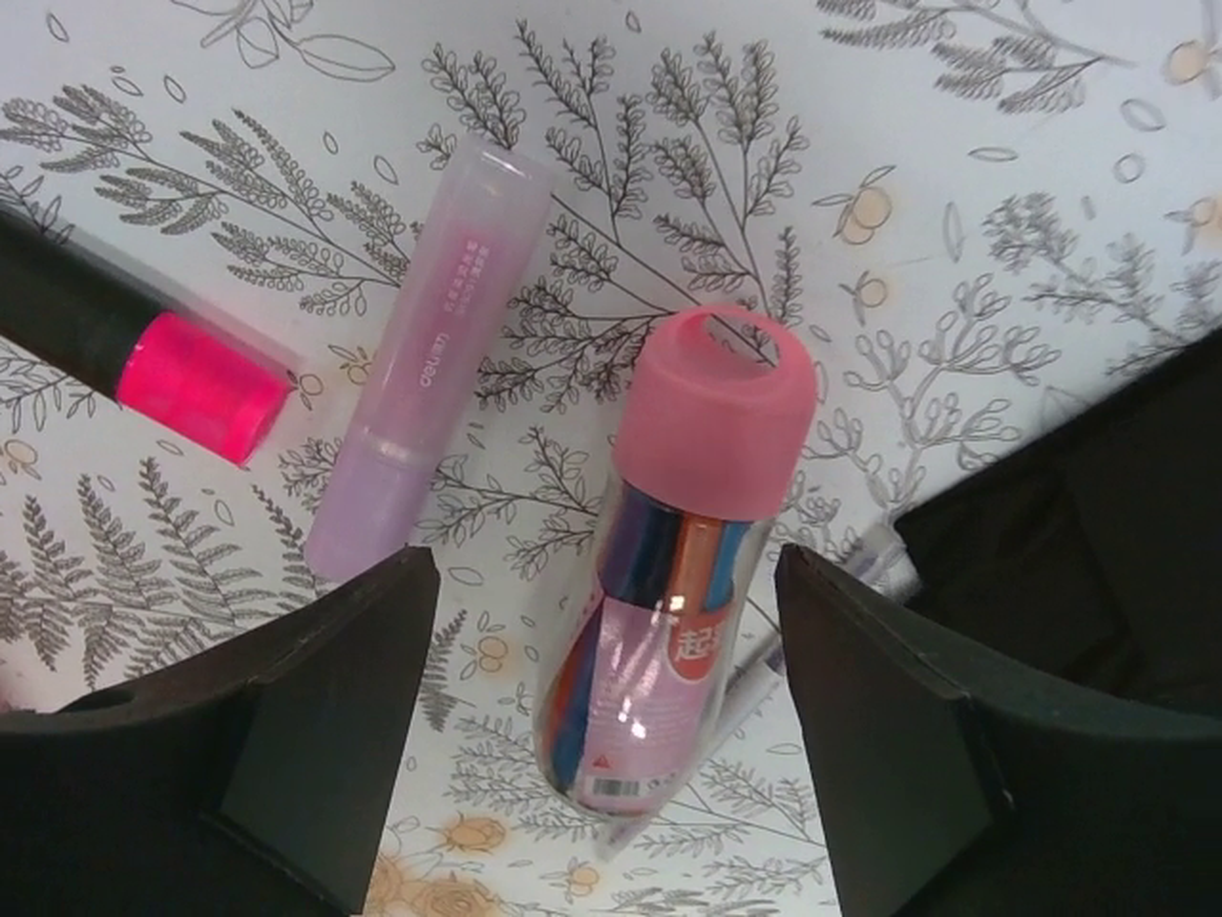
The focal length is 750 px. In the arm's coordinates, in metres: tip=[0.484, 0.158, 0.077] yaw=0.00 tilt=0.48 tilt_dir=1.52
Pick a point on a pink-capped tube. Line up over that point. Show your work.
Pink-capped tube: at (659, 574)
Where the gripper would land: (603, 498)
Offset right in the picture ≈ 0.012 m
Offset up in the picture ≈ -0.013 m
Picture right, in the arm's axes = (cos(yaw), sin(yaw)) = (cos(0.00), sin(0.00)) = (1.000, 0.000)
Picture up, in the arm's axes = (-sin(yaw), cos(yaw)) = (0.000, 1.000)
Move = offset right × picture right + offset up × picture up = 0.012 × (1.000, 0.000) + (-0.013) × (0.000, 1.000) = (0.012, -0.013) m
New position = tip + move = (0.484, 0.158) + (0.012, -0.013) = (0.496, 0.145) m
Length of the move = √(0.012² + (-0.013)²) = 0.018 m
Lined up before moving (within 0.02 m)? 0.018 < 0.02, so yes
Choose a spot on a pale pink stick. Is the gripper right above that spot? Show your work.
Pale pink stick: at (430, 363)
Where the gripper would land: (603, 498)
Offset right in the picture ≈ -0.039 m
Offset up in the picture ≈ 0.032 m
Picture right, in the arm's axes = (cos(yaw), sin(yaw)) = (cos(0.00), sin(0.00)) = (1.000, 0.000)
Picture up, in the arm's axes = (-sin(yaw), cos(yaw)) = (0.000, 1.000)
Move = offset right × picture right + offset up × picture up = -0.039 × (1.000, 0.000) + 0.032 × (0.000, 1.000) = (-0.039, 0.032) m
New position = tip + move = (0.484, 0.158) + (-0.039, 0.032) = (0.445, 0.190) m
Length of the move = √((-0.039)² + 0.032²) = 0.050 m
Lined up (within 0.02 m)? 0.050 ≥ 0.02, so no
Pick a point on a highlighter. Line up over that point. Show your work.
Highlighter: at (182, 383)
Where the gripper would land: (603, 498)
Offset right in the picture ≈ -0.100 m
Offset up in the picture ≈ 0.026 m
Picture right, in the arm's axes = (cos(yaw), sin(yaw)) = (cos(0.00), sin(0.00)) = (1.000, 0.000)
Picture up, in the arm's axes = (-sin(yaw), cos(yaw)) = (0.000, 1.000)
Move = offset right × picture right + offset up × picture up = -0.100 × (1.000, 0.000) + 0.026 × (0.000, 1.000) = (-0.100, 0.026) m
New position = tip + move = (0.484, 0.158) + (-0.100, 0.026) = (0.384, 0.184) m
Length of the move = √((-0.100)² + 0.026²) = 0.103 m
Lined up before moving (within 0.02 m)? 0.103 ≥ 0.02, so no
